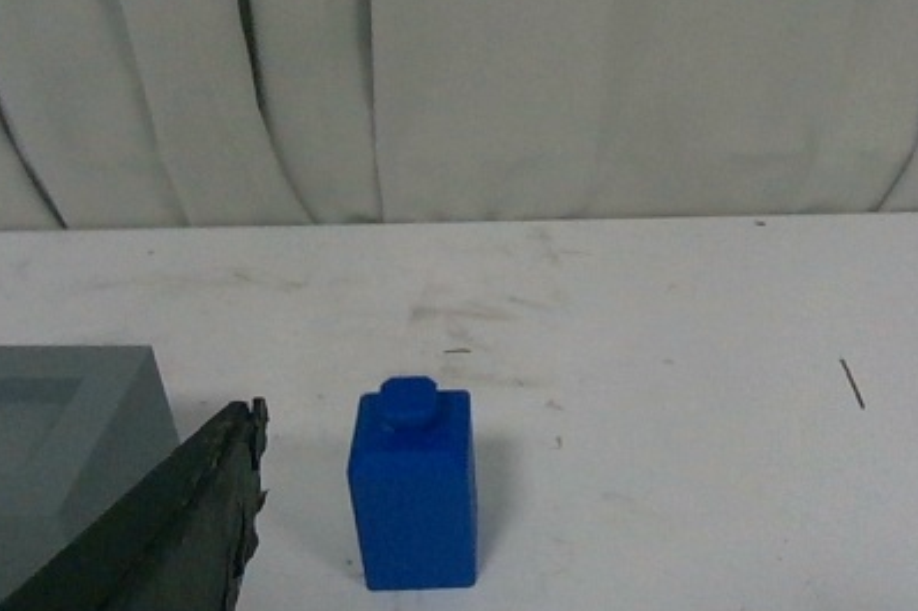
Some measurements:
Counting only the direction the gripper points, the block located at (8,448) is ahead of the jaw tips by 0.181 m.
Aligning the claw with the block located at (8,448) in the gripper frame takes 0.209 m to the left and 0.191 m down.
